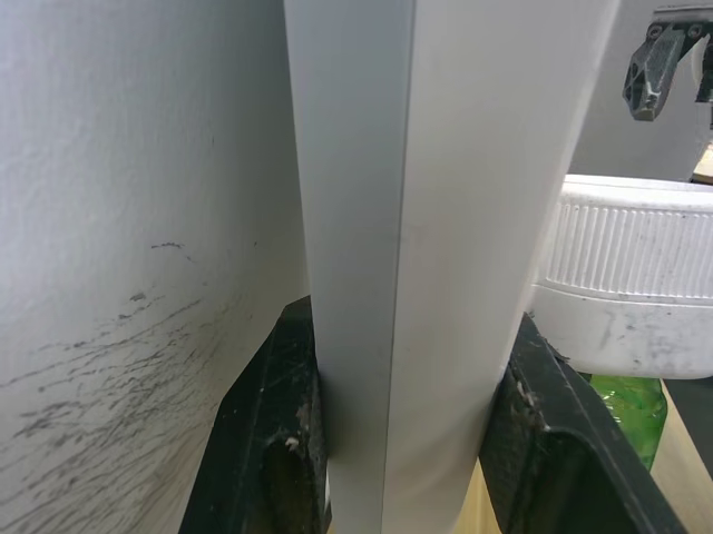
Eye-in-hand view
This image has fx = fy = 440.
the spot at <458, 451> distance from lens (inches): 2.8
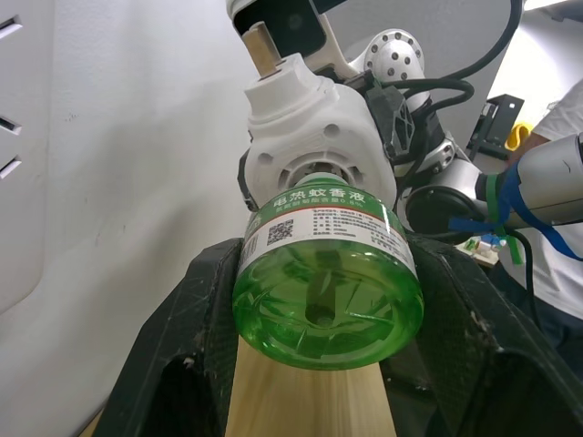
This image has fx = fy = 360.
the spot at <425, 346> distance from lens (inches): 3.1
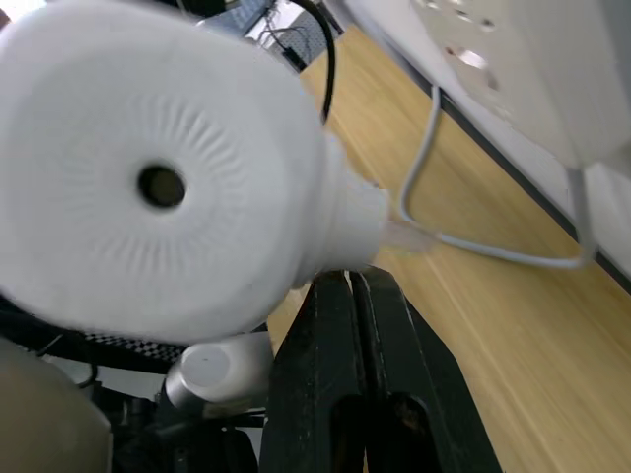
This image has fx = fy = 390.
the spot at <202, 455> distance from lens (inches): 16.1
